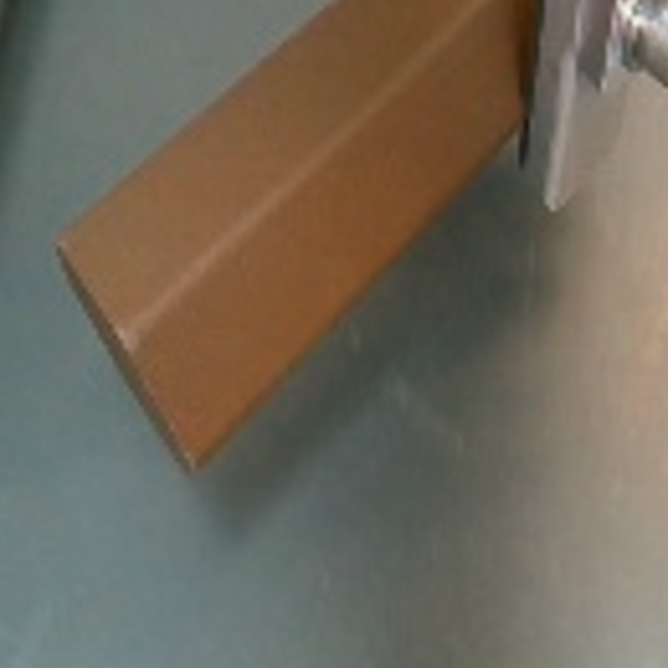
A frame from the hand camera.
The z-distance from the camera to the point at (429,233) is 15.9 centimetres.
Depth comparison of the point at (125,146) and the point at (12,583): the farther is the point at (125,146).
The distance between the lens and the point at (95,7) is 19.4 centimetres.
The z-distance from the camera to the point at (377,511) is 13.7 centimetres.
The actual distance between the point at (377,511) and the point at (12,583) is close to 5.9 centimetres.
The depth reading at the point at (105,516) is 14.2 centimetres.
